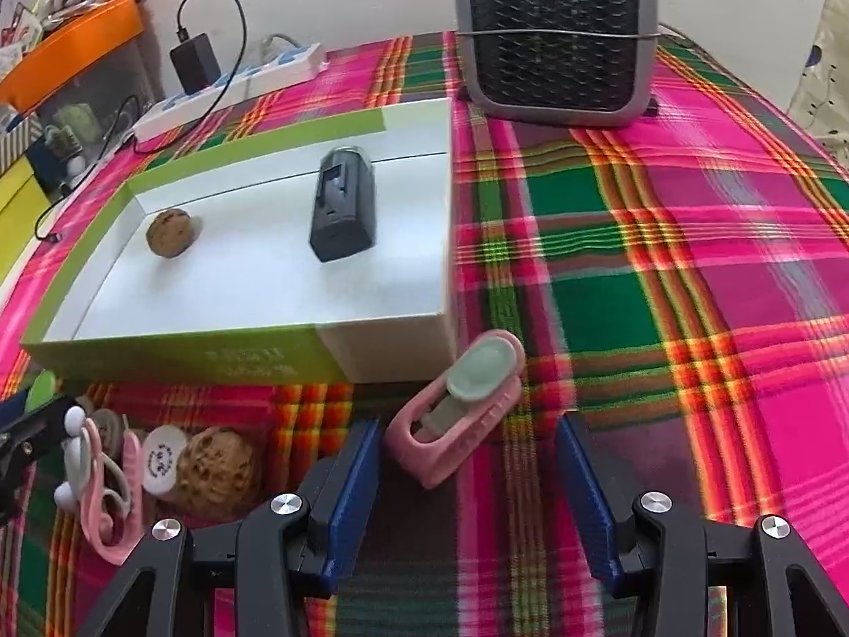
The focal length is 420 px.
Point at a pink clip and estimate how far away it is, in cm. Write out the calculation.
Location: (440, 426)
Edge pixels: (402, 466), (521, 346)
Apparent size = √((521 - 402)² + (466 - 346)²) = 169 px
True size ≈ 4.7 cm
Distance = focal length · true size / apparent size = 420 · 4.7 / 169 = 11.7 cm
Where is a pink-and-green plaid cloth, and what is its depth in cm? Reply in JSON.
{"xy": [699, 284], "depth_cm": 15.5}
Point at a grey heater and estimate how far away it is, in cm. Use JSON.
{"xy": [558, 20], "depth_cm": 18.3}
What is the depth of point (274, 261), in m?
0.19
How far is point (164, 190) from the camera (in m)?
0.23
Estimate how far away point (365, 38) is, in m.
0.47
